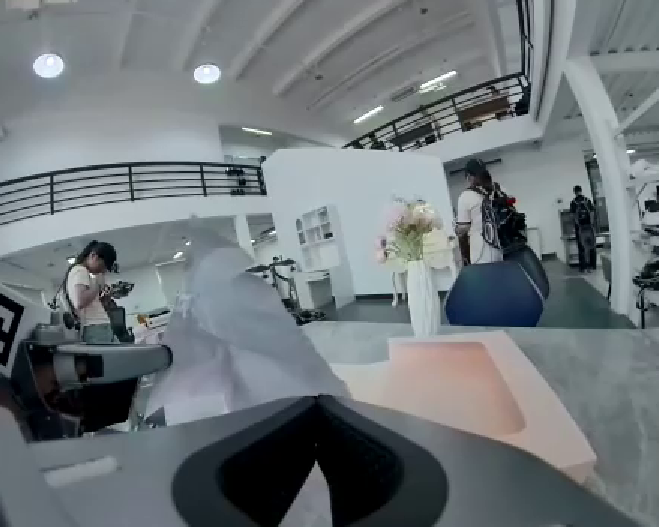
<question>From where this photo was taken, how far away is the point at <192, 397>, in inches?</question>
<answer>Its depth is about 7 inches.</answer>
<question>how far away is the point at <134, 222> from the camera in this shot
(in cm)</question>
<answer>355 centimetres from the camera.</answer>
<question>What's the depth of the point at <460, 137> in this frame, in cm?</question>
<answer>Somewhere near 382 centimetres.</answer>
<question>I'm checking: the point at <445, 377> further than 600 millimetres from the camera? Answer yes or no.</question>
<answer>No.</answer>
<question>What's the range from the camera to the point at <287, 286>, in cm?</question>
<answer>The point at <287, 286> sits about 490 centimetres away.</answer>
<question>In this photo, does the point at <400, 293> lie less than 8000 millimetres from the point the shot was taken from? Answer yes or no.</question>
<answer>Yes.</answer>
